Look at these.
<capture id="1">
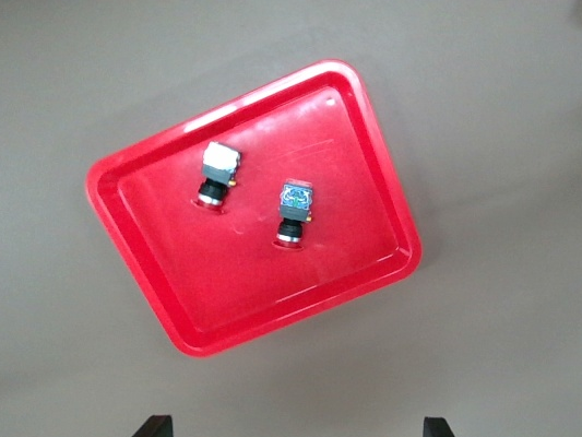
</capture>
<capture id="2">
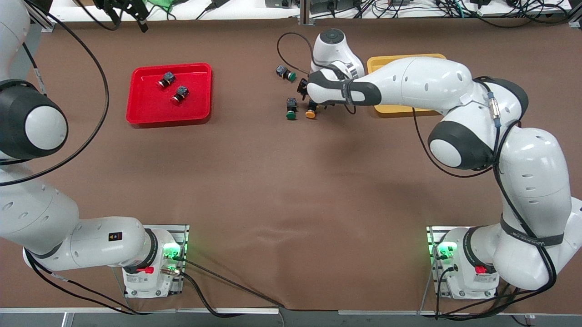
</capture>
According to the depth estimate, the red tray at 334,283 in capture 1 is 54.2 centimetres from the camera.
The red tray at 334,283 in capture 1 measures 33.3 centimetres across.
